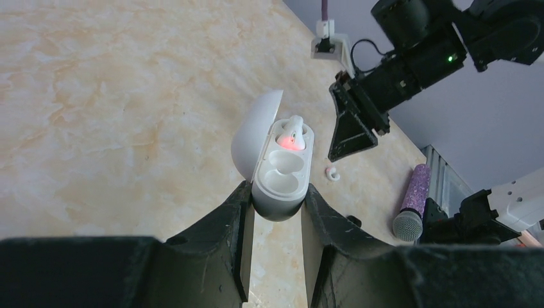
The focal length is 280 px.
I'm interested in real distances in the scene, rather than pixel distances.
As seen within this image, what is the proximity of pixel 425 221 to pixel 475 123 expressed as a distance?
12.76 inches

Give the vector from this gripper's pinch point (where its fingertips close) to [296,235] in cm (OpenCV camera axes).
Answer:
(2.8, 9.6, 24.5)

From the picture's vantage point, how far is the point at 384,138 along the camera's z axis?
668 mm

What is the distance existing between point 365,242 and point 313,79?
0.57 metres

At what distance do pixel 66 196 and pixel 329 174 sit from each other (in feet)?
1.22

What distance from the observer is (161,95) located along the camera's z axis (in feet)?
1.23

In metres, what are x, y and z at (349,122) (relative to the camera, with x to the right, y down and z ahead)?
(0.100, -0.043, 0.377)

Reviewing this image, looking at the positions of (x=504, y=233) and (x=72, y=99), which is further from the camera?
(x=504, y=233)

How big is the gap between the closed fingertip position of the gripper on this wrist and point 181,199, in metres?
0.21

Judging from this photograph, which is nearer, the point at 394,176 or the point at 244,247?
the point at 244,247

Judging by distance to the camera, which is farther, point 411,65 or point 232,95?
point 232,95

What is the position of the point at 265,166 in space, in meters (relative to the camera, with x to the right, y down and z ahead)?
(-0.005, 0.006, 0.124)

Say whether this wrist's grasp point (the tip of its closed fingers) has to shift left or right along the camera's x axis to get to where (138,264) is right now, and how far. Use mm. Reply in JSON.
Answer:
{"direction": "left", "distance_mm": 17}

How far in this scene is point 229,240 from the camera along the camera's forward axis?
0.08 m

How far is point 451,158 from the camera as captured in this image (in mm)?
796

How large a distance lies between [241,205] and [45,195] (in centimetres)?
25.2

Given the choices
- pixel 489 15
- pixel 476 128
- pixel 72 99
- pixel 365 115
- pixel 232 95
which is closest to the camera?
pixel 489 15

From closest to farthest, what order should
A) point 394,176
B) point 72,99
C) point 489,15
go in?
point 489,15, point 72,99, point 394,176

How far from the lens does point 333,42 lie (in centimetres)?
34.9

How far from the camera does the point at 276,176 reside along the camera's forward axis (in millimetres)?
122

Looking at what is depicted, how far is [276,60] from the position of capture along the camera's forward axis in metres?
0.56

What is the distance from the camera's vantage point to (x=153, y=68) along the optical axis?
0.39m

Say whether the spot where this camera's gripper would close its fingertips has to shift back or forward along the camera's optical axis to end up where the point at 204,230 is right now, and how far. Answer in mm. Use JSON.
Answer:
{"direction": "back", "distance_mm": 66}

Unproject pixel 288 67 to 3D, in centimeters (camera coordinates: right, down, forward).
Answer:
(2.5, -18.1, 57.7)

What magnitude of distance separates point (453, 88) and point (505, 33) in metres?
0.48

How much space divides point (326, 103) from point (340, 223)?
0.53 m

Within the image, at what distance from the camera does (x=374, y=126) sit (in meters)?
0.37
